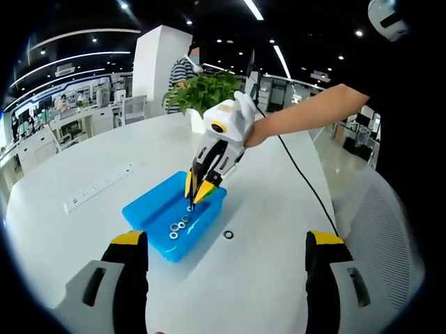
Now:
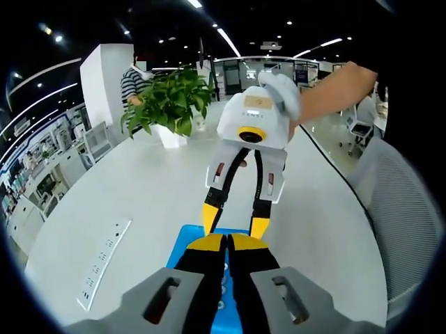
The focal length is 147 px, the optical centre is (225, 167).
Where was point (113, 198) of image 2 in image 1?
[135, 150]
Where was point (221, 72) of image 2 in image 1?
[268, 88]
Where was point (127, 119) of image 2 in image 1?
[168, 97]
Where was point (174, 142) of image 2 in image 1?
[201, 128]
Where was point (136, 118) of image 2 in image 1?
[177, 99]
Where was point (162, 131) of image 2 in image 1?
[194, 115]
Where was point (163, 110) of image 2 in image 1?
[200, 100]
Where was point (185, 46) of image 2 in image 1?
[240, 53]
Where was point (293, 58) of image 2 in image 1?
hidden
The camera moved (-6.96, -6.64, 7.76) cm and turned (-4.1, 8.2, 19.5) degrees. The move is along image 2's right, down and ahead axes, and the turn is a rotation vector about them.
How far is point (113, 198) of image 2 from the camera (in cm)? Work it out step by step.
Same point in image 1: (135, 150)
Lens distortion: too large to triangulate
Depth: about 36.8 cm
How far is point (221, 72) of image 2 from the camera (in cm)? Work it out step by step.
Same point in image 1: (268, 88)
Lens distortion: too large to triangulate
Depth: about 527.9 cm
